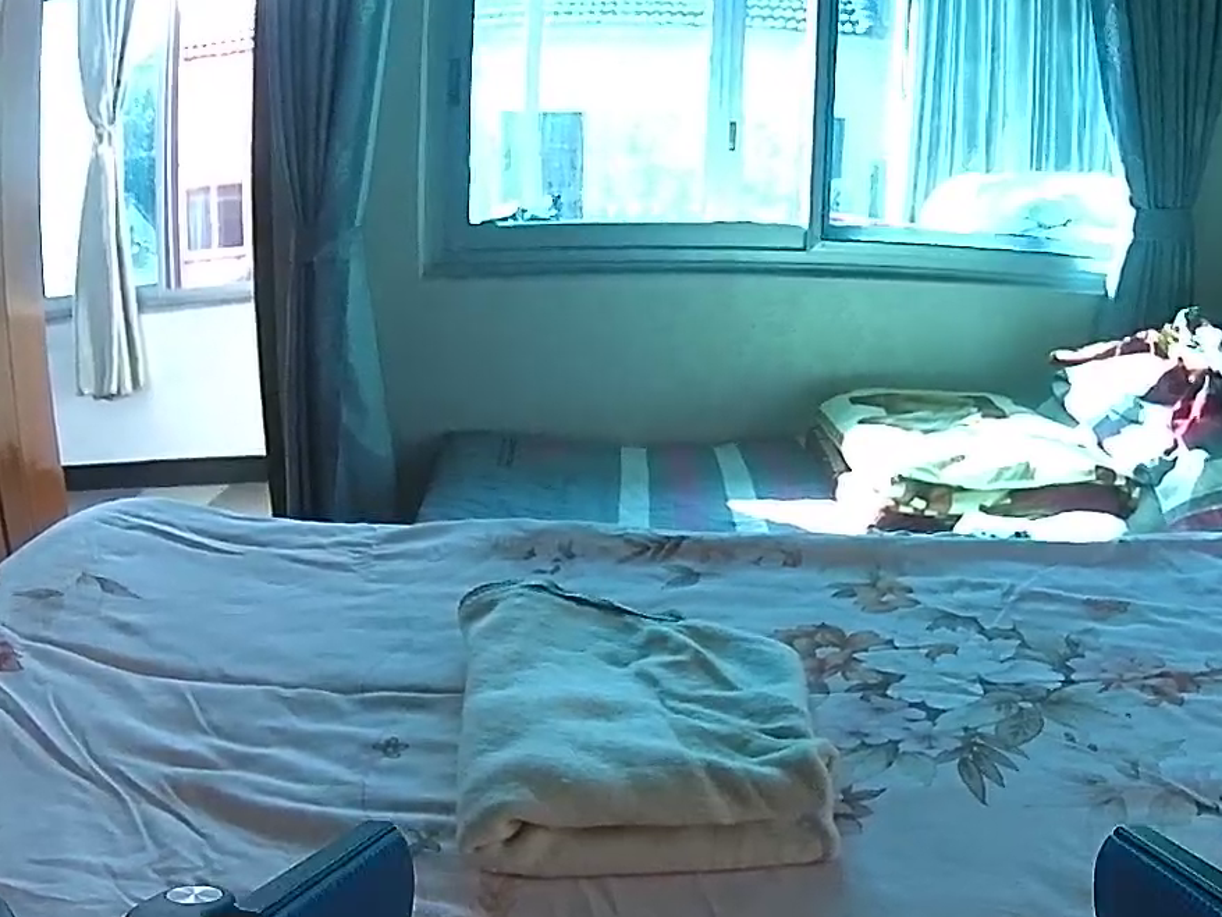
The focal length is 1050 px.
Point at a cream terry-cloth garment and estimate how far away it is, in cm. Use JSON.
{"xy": [640, 735], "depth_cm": 56.3}
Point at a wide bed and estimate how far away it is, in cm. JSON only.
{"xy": [1175, 735], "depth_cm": 67.6}
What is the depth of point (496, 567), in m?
0.884
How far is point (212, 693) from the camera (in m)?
0.651
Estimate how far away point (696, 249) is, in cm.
230.3
